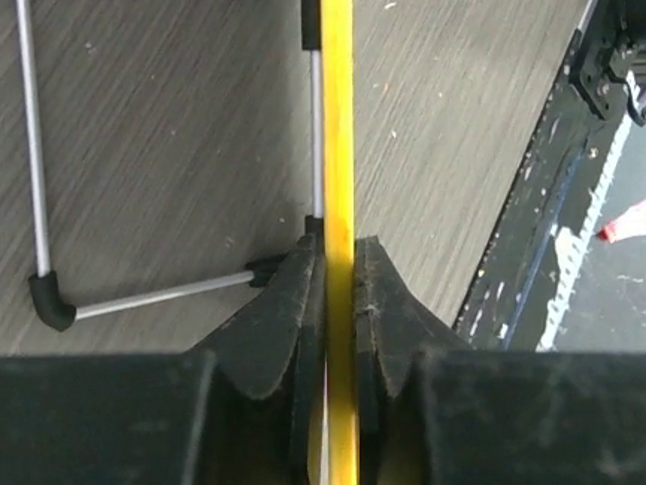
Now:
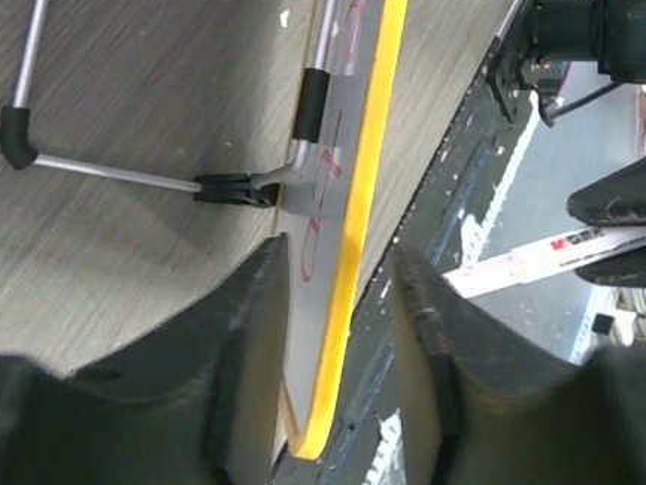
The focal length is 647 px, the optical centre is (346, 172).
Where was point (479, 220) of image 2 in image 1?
[576, 230]
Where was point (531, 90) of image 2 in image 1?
[624, 82]
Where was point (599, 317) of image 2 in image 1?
out of view
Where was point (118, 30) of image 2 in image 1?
[147, 136]
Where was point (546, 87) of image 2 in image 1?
[642, 73]
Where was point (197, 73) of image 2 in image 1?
[238, 158]
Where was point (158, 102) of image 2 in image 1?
[200, 196]
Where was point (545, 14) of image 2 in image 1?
out of view
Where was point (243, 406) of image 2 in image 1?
on the gripper
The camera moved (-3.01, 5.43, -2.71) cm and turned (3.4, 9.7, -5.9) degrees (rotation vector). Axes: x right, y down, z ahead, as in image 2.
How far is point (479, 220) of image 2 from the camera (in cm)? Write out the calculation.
Match in image 1: (576, 230)
Lens distortion: small
With the camera's turn undone = (576, 230) rotated by (-3.4, -9.7, 5.9) degrees = (451, 283)
Disparity in y = 283 − 220 = 63 px
Pixels from centre = 283 − 172 = 111 px
Depth = (focal length × move down − pixels from centre × move ahead) / disparity = (647 × 5.43 − 111 × (-2.71)) / 63 = (3513.21 − (-300.81)) / 63 = 3814.02 / 63 = 60.5 cm
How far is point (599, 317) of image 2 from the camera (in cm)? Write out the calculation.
Match in image 1: out of view, so can't triangulate
Depth ≈ 90.5 cm
